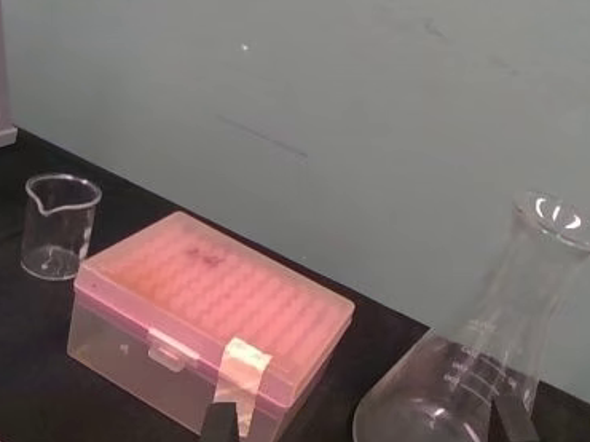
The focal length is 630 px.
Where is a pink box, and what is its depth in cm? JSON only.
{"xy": [180, 303], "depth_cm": 29.0}
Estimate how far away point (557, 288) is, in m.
0.26
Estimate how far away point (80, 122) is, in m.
0.80
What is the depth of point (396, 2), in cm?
62.5
